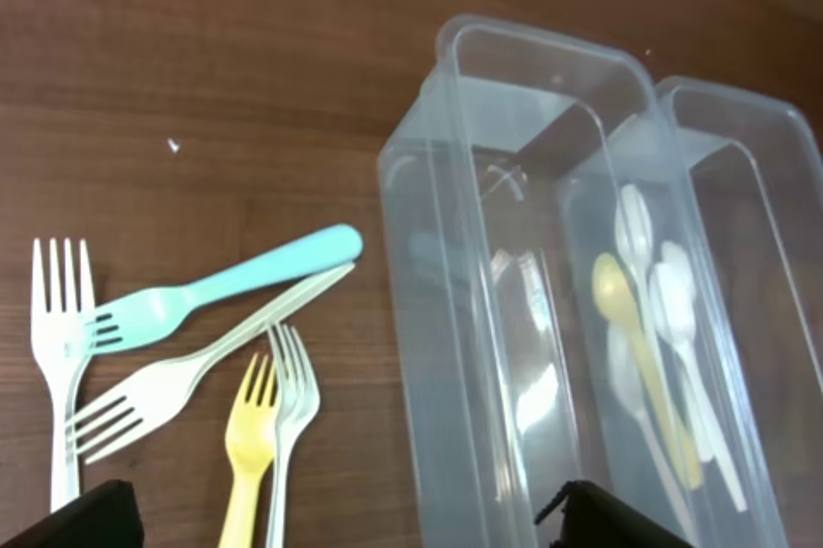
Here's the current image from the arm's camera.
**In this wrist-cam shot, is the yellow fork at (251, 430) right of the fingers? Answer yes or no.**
No.

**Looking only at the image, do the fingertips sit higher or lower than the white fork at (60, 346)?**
Lower.

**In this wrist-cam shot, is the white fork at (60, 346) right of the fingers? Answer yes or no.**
No.

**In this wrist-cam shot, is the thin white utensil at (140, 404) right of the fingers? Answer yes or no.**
No.

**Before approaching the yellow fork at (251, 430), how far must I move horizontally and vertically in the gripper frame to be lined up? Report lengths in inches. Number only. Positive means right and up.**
(-1.8, -3.8)

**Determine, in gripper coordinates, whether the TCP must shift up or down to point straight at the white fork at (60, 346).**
down

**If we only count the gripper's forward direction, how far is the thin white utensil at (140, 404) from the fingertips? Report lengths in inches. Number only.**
5.4

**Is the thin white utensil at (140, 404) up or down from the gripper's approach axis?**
down

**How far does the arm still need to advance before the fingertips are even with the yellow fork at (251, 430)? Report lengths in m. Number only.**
0.144

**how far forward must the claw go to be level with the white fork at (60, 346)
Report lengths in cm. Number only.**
14.5

